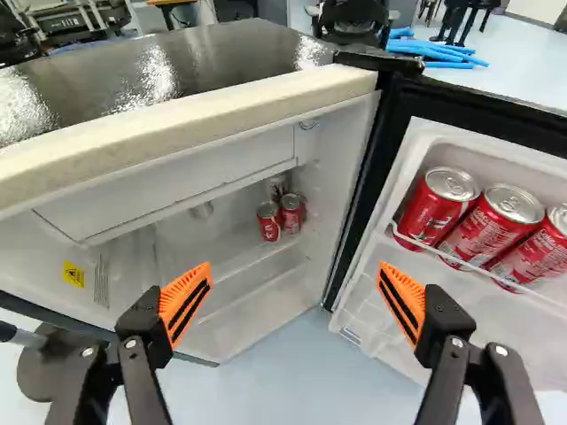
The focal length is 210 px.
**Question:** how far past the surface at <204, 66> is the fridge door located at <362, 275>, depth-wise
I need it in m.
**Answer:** 0.153 m

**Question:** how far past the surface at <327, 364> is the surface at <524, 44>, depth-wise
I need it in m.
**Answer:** 2.546 m

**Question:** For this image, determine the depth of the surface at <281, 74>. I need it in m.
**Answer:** 0.221 m

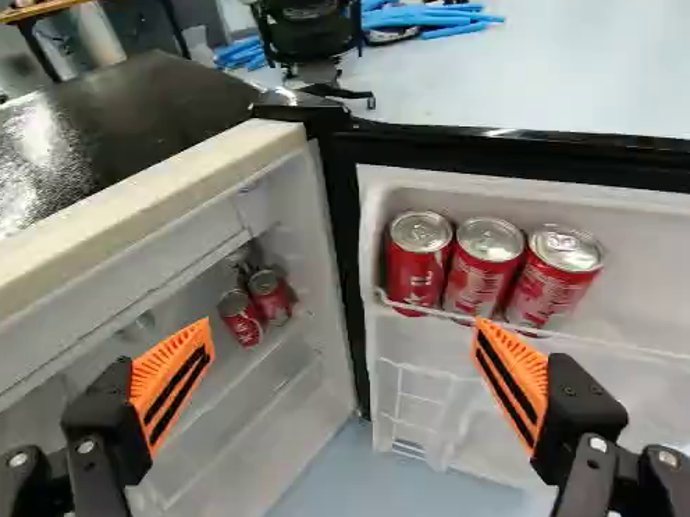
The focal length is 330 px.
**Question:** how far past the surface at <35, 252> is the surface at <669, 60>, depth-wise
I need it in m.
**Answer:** 2.028 m

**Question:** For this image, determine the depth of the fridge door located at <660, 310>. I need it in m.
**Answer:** 0.296 m

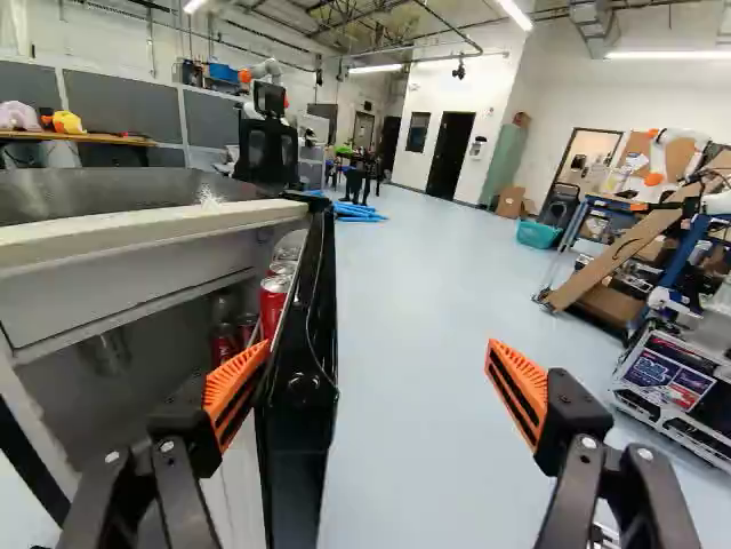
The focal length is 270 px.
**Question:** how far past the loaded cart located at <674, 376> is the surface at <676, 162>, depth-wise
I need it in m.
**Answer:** 2.192 m

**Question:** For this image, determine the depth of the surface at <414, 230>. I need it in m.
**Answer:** 3.797 m

